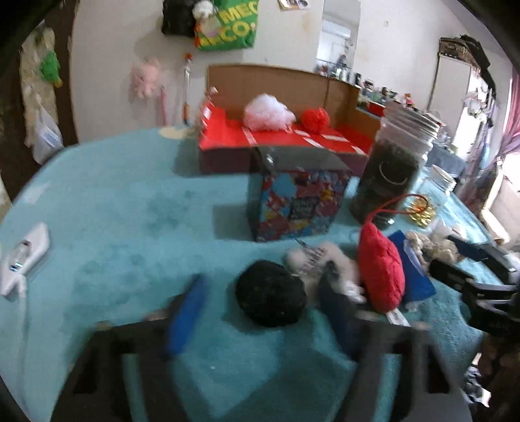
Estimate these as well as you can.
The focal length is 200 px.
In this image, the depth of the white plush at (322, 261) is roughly 5.4 in.
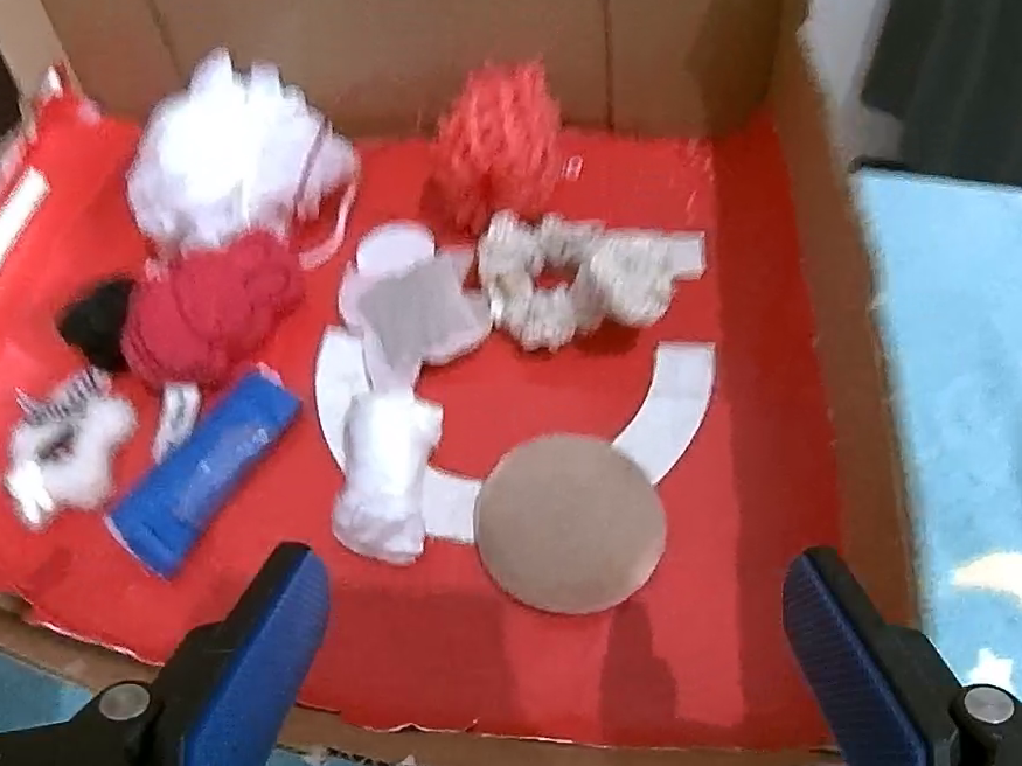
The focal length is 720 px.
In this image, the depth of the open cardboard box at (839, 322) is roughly 7.2 in.
